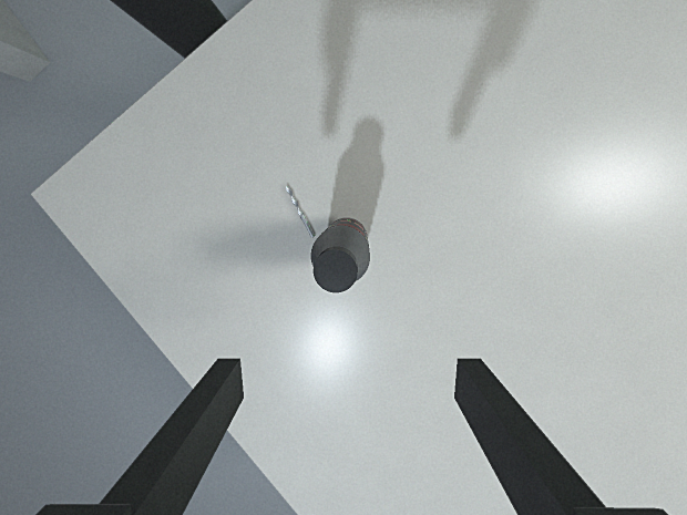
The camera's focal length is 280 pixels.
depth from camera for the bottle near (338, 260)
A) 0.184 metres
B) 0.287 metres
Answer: A)
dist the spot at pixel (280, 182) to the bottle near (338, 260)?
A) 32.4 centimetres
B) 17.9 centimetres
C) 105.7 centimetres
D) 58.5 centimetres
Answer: B)
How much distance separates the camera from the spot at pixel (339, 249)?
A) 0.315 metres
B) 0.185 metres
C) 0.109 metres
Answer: B)
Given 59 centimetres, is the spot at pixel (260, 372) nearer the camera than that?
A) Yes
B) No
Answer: A)
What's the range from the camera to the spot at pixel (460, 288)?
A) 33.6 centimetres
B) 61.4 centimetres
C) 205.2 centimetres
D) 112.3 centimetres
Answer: A)
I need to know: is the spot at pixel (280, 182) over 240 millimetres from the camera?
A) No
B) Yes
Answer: B)
